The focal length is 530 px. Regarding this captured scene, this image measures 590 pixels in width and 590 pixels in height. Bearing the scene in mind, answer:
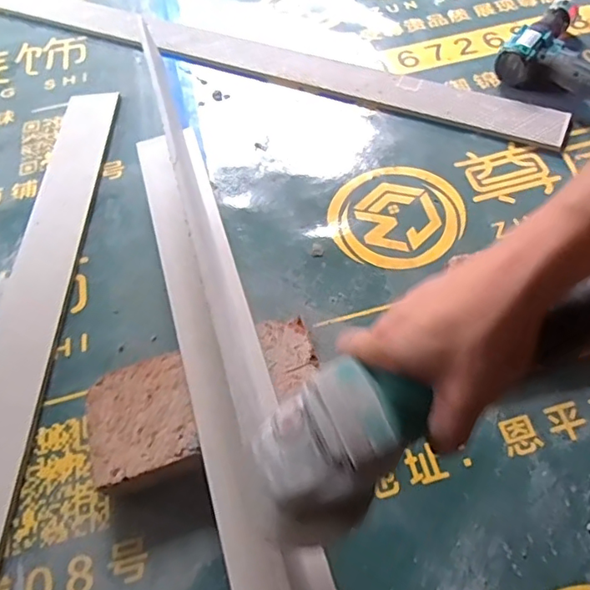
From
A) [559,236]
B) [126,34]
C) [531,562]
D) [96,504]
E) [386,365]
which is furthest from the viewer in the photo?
[126,34]

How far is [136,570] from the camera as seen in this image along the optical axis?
1.623 feet

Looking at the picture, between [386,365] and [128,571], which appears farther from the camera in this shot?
[128,571]

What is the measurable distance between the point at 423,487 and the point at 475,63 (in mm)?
620

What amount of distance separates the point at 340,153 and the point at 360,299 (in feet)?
0.78

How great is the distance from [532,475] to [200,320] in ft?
1.13

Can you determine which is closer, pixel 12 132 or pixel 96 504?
pixel 96 504

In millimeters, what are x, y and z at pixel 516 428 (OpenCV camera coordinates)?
(211, 125, 502)

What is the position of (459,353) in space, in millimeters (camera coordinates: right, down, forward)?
(89, 31, 283)

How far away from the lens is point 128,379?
538 mm

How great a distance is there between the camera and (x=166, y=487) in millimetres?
517

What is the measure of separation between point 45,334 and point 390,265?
15.99 inches

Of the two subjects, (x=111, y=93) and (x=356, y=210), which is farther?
(x=111, y=93)

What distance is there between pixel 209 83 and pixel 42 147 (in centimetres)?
26.2

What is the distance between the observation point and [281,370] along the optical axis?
20.47 inches

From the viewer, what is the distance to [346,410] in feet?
1.03

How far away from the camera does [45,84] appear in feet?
2.84

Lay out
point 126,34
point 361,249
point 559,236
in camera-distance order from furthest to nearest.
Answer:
point 126,34 > point 361,249 > point 559,236

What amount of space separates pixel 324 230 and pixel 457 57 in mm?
386

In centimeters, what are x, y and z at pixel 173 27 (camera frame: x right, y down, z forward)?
(-20.6, -46.1, 90.0)

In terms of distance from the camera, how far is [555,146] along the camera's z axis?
2.198ft

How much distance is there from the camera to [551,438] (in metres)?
0.49

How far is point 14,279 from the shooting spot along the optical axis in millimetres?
671
